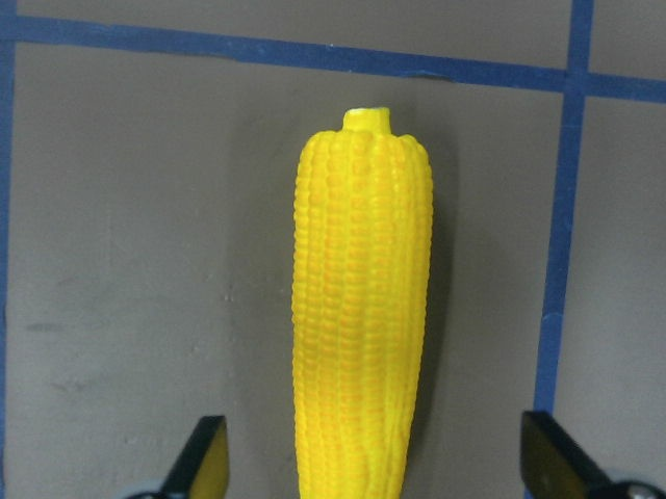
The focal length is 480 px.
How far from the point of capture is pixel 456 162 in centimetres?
20.5

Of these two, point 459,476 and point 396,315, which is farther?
point 459,476

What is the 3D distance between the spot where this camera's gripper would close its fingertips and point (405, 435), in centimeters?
2.6

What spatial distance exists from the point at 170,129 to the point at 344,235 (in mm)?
88

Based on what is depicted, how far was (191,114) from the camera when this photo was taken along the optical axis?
0.636ft

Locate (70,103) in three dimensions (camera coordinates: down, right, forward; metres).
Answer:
(-0.058, -0.104, 0.190)

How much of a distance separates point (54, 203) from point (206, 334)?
0.264 ft

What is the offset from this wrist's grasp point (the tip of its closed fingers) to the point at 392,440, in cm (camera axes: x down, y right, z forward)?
(1.1, 0.9, 1.4)

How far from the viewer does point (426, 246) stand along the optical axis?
0.170 m

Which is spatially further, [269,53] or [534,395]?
[534,395]

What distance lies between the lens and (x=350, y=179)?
160 mm

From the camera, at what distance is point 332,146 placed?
163 millimetres

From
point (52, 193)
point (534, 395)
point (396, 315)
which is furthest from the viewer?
point (534, 395)

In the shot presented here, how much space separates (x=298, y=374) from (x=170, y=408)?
0.067 meters

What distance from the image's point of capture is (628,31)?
0.203m

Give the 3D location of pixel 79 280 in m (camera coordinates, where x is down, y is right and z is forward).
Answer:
(0.012, -0.104, 0.198)

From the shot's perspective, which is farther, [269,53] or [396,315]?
[269,53]

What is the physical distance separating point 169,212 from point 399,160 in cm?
9.7

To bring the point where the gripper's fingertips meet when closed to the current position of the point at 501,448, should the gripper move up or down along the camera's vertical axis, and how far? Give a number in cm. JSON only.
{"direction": "down", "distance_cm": 3.3}

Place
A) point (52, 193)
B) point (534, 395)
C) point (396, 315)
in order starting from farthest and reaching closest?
point (534, 395), point (52, 193), point (396, 315)

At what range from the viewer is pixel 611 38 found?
203 mm

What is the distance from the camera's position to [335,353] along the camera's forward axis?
0.167 m

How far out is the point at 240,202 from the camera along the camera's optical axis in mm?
199

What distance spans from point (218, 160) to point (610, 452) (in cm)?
22.3

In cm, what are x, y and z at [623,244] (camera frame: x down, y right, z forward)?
(-0.3, 12.9, 21.5)

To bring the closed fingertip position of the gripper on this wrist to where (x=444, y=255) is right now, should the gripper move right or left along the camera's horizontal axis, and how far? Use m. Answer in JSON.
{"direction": "right", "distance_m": 0.036}

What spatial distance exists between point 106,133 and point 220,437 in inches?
5.02
